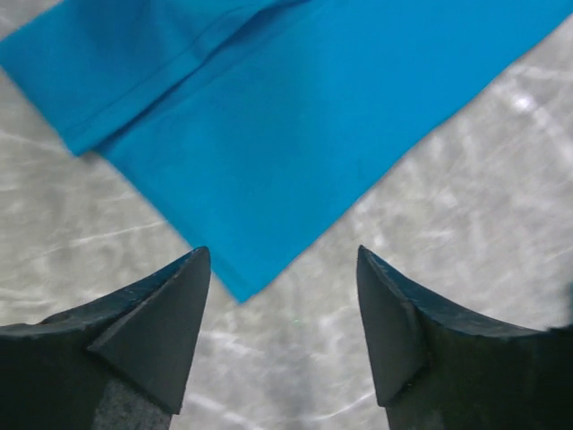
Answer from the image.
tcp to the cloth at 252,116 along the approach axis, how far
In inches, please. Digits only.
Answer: 5.2
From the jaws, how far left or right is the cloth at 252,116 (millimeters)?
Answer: 25 left
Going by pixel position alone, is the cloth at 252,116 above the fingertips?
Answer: yes
